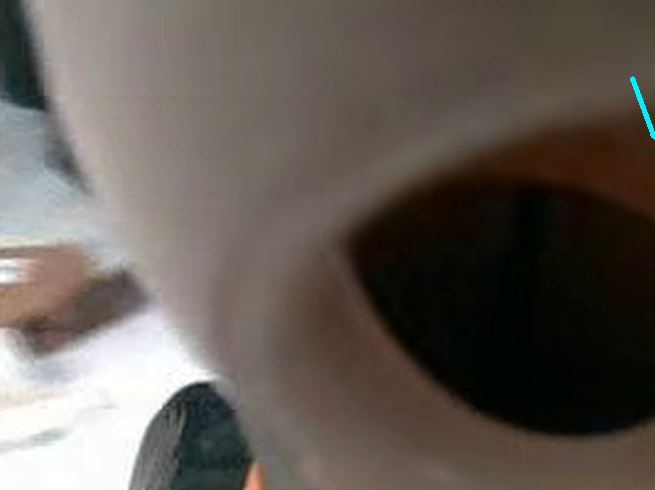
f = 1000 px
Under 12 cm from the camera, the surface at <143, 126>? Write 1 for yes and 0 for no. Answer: 1
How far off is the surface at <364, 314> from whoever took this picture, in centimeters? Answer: approx. 5 cm
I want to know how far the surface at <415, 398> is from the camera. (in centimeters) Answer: approx. 5 cm
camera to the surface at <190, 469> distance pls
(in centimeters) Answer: approx. 8 cm
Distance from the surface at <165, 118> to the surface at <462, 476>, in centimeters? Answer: approx. 2 cm
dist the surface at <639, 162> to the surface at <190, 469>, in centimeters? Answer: approx. 4 cm
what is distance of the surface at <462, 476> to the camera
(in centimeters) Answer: approx. 4 cm
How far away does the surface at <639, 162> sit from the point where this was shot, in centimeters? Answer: approx. 5 cm
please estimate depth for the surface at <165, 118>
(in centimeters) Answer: approx. 5 cm
